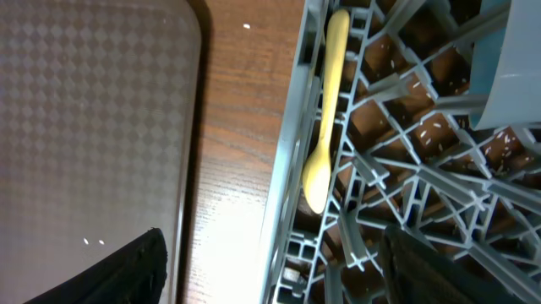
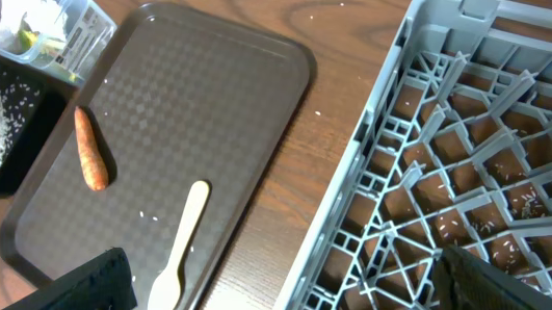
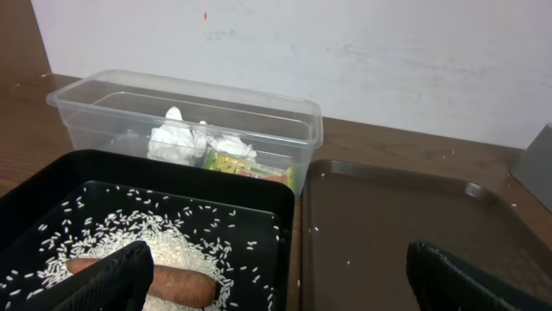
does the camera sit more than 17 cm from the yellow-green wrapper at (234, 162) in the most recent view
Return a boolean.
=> true
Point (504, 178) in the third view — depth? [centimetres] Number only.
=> 49.5
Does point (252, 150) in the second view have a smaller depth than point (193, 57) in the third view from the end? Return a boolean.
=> false
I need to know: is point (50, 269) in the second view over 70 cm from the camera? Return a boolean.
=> false
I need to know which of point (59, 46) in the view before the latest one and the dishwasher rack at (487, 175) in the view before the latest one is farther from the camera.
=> point (59, 46) in the view before the latest one
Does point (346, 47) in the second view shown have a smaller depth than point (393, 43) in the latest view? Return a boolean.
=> true
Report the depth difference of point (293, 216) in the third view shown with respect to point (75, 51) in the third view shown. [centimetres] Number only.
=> -28.7
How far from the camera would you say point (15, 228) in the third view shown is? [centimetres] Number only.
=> 26.3
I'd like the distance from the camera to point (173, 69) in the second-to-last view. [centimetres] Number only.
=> 46.4
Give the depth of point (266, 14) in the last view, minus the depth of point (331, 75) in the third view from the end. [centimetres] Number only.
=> 31.1
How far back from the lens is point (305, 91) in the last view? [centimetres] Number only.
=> 59.4
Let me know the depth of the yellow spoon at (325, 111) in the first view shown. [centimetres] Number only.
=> 21.8
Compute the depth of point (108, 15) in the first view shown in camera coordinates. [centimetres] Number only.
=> 26.9
